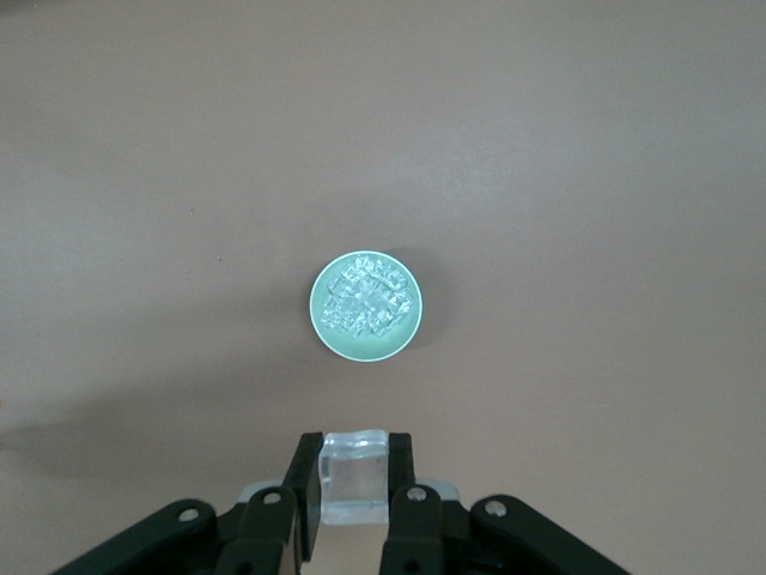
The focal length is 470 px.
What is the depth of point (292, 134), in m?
0.58
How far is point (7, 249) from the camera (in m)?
0.61
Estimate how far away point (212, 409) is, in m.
0.63
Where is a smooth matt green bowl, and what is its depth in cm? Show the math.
Location: (326, 330)
Endpoints: (310, 306), (423, 306)
Apparent size = 423 - 310 = 113 px
Real size ≈ 13.5 cm
Depth = focal length × real size / apparent size = 470 × 13.5 / 113 = 56.2 cm
